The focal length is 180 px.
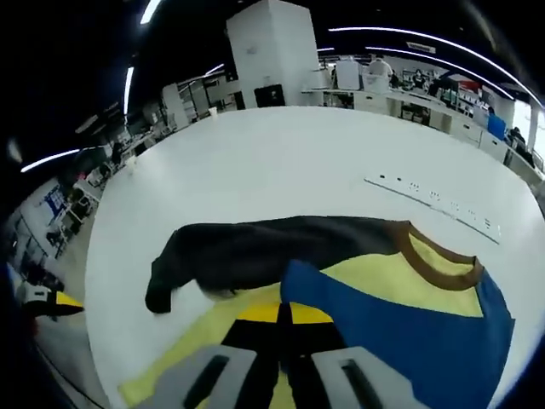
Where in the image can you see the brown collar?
(438, 256)

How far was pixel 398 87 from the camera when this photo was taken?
9.434ft

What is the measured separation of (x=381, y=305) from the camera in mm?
129

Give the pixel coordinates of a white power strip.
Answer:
(435, 204)

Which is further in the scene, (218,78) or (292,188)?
(218,78)

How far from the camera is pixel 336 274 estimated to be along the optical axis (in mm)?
162

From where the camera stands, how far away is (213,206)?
0.295 m

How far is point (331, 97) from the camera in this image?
2348 mm

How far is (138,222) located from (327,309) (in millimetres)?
421

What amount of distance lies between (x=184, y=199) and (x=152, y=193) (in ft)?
0.577

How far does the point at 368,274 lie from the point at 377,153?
0.972 ft

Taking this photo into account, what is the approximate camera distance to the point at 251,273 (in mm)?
180

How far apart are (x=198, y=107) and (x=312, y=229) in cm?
603.8

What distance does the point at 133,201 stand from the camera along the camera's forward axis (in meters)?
0.418

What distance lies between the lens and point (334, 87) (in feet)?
5.812

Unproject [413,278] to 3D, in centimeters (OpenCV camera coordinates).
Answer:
(13.1, 5.9, 13.5)

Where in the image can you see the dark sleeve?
(255, 251)

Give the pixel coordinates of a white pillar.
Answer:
[264, 47]

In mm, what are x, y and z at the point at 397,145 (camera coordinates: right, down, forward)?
(294, -185, 356)

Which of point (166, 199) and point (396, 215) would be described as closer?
point (396, 215)

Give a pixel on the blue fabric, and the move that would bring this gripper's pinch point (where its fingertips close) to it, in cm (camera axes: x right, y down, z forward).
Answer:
(399,332), offset (9.0, 4.2, -2.3)

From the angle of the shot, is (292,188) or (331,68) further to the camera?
(331,68)
